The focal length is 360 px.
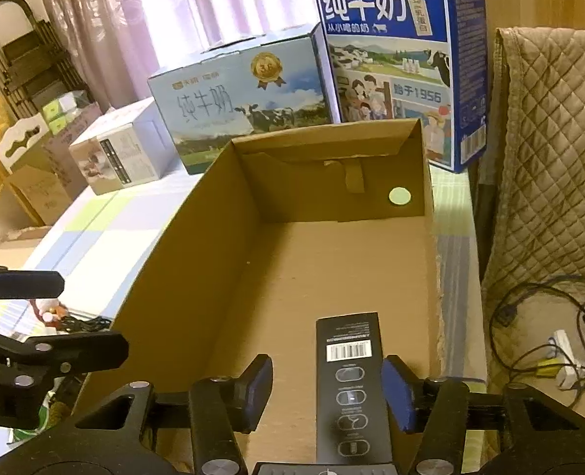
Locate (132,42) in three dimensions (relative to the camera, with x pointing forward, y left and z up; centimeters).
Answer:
(145.3, 77.8, 94.6)

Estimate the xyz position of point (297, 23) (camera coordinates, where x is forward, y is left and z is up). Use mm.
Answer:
(1268, -1, 846)

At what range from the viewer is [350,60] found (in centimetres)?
48.8

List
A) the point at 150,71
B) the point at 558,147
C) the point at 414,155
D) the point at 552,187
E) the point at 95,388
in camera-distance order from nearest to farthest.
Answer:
the point at 95,388
the point at 414,155
the point at 558,147
the point at 552,187
the point at 150,71

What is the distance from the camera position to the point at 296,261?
411 millimetres

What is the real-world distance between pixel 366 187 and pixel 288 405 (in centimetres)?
24.5

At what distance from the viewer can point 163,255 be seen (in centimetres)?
29.0

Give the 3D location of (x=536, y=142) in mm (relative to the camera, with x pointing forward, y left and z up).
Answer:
(459, -369, 158)

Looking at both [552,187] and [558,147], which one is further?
[552,187]

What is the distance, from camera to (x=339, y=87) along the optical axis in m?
0.54

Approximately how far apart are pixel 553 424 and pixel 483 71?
18.82 inches

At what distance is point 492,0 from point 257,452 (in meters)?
0.63

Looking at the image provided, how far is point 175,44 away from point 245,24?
0.35 meters

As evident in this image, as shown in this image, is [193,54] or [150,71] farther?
[150,71]

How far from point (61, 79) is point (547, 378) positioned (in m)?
2.38

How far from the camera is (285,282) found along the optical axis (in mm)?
391

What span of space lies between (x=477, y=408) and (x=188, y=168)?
2.062 ft

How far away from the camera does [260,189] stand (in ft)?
1.45

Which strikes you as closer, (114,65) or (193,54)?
(193,54)

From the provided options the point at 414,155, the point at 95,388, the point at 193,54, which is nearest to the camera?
the point at 95,388

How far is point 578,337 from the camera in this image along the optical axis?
1.741 feet

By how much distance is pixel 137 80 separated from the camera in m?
1.59

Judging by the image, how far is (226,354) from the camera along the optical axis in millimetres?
340
